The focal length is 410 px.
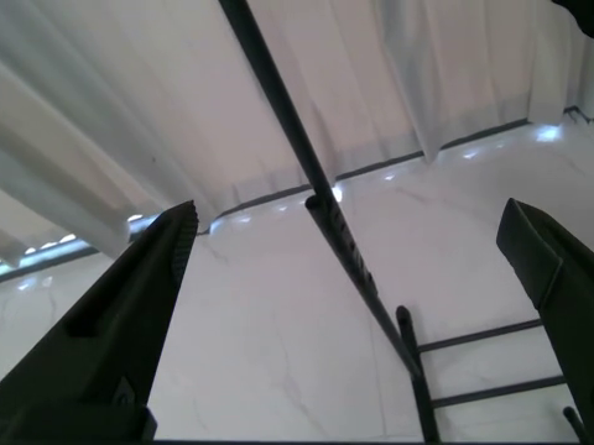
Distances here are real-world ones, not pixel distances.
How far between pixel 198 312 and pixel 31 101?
32.11 inches

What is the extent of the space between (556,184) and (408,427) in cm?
84.1

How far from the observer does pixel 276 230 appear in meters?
1.530

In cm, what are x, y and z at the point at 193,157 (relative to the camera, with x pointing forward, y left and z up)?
(147.4, 37.1, 23.5)

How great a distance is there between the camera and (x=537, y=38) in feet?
3.804

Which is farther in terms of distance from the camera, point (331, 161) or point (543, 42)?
point (331, 161)

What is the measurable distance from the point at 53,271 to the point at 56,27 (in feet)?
3.839

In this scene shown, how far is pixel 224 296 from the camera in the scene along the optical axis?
1.441m

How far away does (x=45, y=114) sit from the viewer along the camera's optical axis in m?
1.150

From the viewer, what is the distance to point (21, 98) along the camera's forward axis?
1.202m

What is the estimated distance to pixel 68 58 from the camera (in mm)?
1115

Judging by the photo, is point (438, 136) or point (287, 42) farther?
point (438, 136)

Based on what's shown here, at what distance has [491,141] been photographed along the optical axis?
1.376 meters

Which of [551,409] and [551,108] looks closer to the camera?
[551,409]

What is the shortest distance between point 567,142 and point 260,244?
1.105 metres

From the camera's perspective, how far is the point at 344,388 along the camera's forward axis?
1088 millimetres

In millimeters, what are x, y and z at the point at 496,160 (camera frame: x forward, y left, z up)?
(1335, -682, 213)

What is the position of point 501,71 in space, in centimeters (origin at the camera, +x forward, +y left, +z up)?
(125.6, -65.9, 48.8)

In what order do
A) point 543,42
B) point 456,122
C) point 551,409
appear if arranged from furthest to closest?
point 456,122
point 543,42
point 551,409

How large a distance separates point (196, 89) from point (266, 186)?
47.8cm

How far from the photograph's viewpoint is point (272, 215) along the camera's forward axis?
1576 mm

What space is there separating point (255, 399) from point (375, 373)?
0.361 metres

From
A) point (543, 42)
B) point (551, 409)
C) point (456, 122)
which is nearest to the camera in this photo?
point (551, 409)
